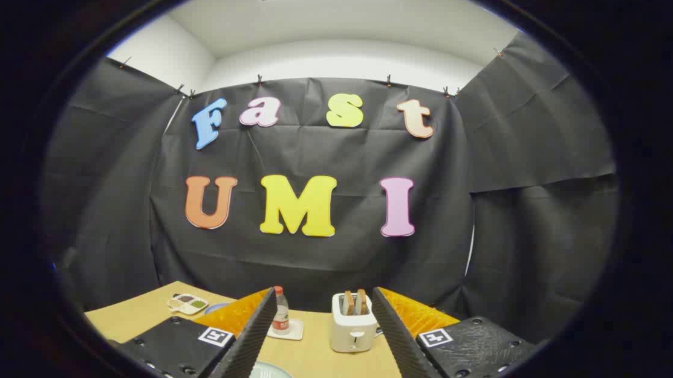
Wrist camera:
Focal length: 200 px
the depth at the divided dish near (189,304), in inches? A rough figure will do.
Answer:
It's roughly 18in from the lens.
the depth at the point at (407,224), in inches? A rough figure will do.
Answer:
Depth: 32in.
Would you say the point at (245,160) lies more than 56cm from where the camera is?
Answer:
Yes
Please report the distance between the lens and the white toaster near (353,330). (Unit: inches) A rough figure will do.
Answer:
Approximately 14in.
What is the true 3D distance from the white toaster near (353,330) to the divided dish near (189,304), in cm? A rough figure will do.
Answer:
66cm or so.
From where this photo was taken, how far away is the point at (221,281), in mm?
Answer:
About 736mm.
